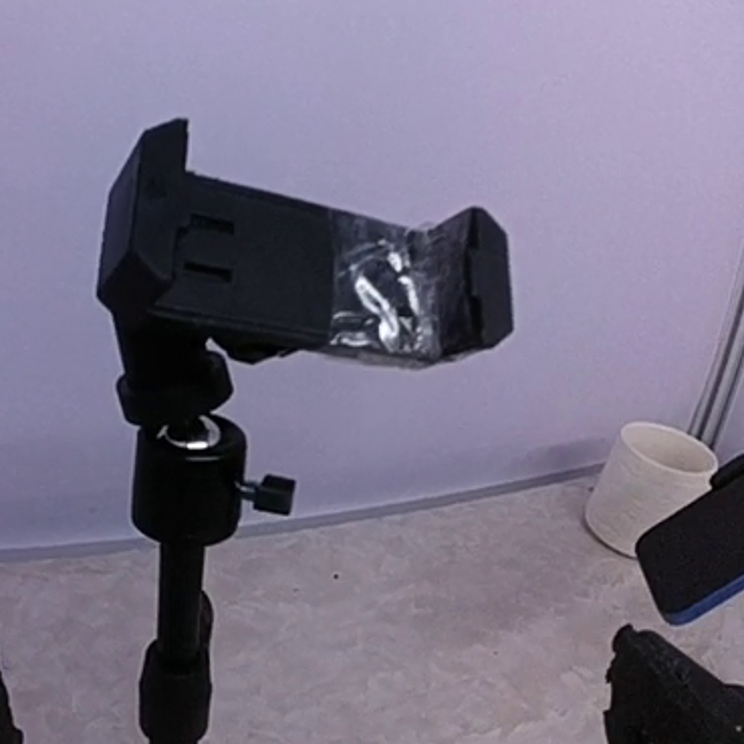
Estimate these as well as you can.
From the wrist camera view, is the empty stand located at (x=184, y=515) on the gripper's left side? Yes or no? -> yes
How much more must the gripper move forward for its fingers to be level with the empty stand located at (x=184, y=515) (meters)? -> 0.069 m
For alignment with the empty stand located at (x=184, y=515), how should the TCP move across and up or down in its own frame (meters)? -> left: 0.029 m / down: 0.026 m
